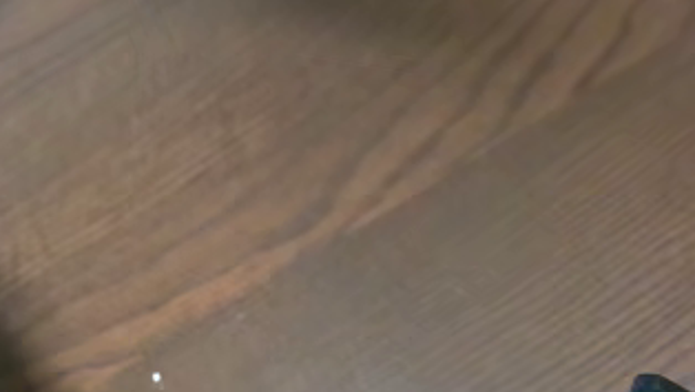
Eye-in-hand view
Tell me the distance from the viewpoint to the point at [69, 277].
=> It's 432 mm away.
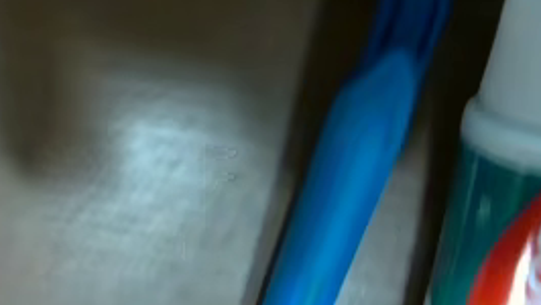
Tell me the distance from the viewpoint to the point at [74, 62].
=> It's 106 mm away.
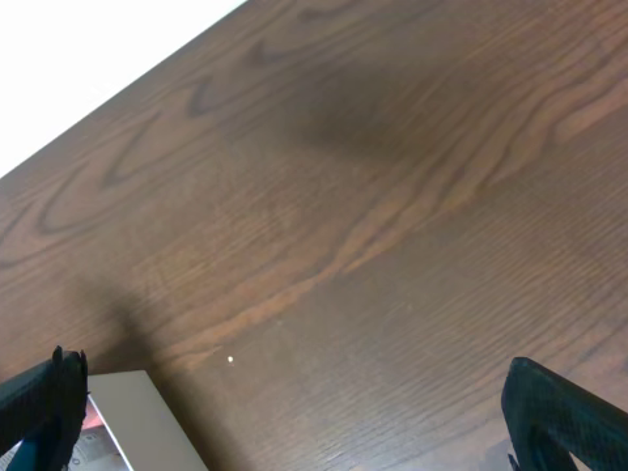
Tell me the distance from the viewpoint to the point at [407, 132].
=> It's 425 mm away.
